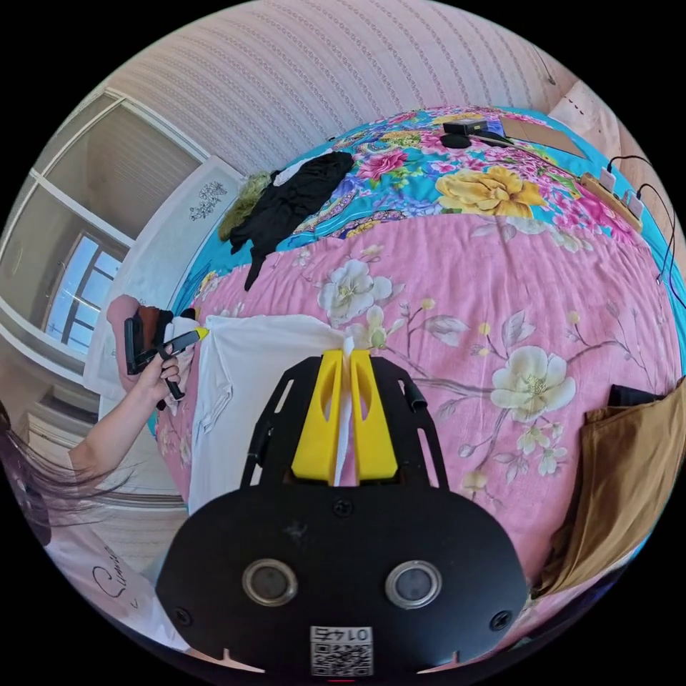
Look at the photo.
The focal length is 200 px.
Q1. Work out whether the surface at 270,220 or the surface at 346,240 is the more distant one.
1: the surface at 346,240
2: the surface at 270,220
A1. 2

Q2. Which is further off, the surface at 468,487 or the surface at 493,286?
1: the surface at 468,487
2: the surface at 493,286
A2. 2

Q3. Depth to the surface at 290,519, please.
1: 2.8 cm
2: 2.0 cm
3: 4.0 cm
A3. 3

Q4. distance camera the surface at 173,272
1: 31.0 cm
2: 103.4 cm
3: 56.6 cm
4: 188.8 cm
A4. 2

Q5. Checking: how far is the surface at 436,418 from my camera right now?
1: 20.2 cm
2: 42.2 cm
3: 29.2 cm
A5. 1

